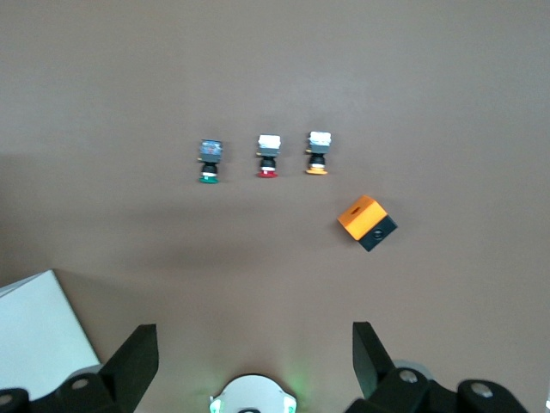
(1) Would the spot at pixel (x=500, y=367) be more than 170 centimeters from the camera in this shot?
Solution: No.
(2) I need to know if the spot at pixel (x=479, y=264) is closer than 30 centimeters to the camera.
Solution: No.
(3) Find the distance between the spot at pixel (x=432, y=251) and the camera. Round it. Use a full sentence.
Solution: The spot at pixel (x=432, y=251) is at a depth of 68 centimeters.
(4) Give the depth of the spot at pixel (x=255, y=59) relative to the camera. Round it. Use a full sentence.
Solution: From the lens, the spot at pixel (x=255, y=59) is about 60 centimeters away.
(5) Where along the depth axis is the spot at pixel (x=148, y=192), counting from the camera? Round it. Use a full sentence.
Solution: By my estimate, the spot at pixel (x=148, y=192) is 64 centimeters from the camera.
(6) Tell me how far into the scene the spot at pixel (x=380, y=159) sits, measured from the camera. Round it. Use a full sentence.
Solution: The distance from the camera to the spot at pixel (x=380, y=159) is 64 centimeters.
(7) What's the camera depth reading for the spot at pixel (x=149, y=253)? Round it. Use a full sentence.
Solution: Seen from the camera, the spot at pixel (x=149, y=253) lies at a depth of 67 centimeters.
